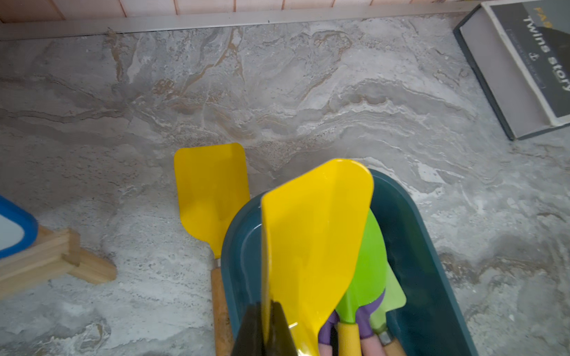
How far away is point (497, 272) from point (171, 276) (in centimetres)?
34.6

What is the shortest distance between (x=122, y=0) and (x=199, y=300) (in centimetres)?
31.2

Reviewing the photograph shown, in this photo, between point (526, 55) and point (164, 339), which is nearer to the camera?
point (164, 339)

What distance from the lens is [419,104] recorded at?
0.32m

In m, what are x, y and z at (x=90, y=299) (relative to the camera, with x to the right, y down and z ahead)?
(-0.169, 0.098, 0.185)

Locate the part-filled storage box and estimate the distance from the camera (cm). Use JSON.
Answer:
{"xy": [440, 291], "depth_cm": 19.5}

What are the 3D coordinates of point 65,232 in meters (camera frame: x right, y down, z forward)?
(-0.132, 0.031, 0.127)

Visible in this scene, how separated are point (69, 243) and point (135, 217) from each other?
0.09 metres

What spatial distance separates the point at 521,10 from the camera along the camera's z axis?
1.110 feet

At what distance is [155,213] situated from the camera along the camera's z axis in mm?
214

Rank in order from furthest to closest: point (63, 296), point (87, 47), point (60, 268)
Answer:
point (87, 47), point (63, 296), point (60, 268)

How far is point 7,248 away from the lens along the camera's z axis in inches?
4.29

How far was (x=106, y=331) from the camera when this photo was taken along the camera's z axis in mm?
182

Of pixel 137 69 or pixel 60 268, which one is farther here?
pixel 137 69

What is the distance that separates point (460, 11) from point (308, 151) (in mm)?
334

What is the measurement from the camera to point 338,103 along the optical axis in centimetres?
29.1

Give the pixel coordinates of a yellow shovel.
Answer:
[314, 241]

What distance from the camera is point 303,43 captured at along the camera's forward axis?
302mm

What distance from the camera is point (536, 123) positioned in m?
0.31
